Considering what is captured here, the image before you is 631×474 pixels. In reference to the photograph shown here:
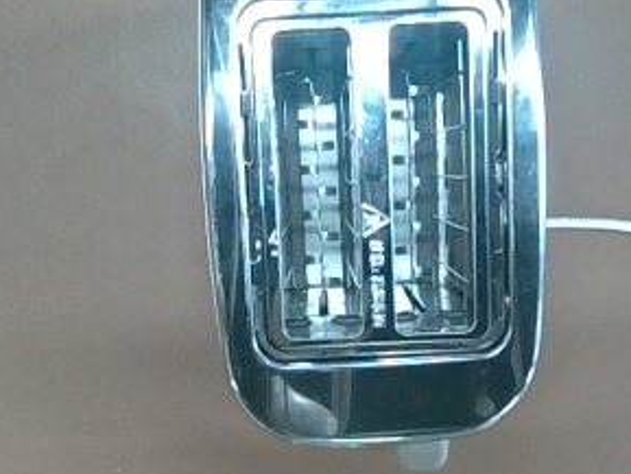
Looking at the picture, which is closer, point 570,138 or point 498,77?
point 498,77

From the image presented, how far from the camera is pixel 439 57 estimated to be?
16.31 inches

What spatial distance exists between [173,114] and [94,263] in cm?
11.3

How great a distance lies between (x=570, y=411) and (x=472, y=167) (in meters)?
0.257

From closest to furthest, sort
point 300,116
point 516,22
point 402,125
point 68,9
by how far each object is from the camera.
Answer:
point 516,22
point 300,116
point 402,125
point 68,9

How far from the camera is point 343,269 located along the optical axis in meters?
0.413

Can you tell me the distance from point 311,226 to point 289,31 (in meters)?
0.091

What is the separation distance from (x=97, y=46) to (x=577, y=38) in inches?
12.31

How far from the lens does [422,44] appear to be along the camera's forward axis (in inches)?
15.81

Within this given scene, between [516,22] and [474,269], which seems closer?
[516,22]

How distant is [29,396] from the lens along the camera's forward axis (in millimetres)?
578

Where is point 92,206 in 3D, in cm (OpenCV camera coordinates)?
(-15.0, -2.0, 56.8)

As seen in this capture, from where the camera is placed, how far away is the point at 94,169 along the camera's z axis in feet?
1.856

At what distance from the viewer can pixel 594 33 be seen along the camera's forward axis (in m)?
0.561

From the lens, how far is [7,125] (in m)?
0.563

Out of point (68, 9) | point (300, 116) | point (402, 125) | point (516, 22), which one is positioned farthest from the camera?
point (68, 9)

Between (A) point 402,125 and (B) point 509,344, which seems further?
(A) point 402,125

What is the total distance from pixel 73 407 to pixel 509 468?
1.012ft

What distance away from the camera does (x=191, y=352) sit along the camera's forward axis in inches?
22.68

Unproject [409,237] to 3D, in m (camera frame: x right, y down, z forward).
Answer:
(0.051, 0.001, 0.464)

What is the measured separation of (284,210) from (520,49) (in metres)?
0.128

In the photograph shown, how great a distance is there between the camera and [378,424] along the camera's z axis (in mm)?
396

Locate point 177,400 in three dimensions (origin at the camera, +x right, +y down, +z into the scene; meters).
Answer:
(-0.096, 0.114, 0.579)
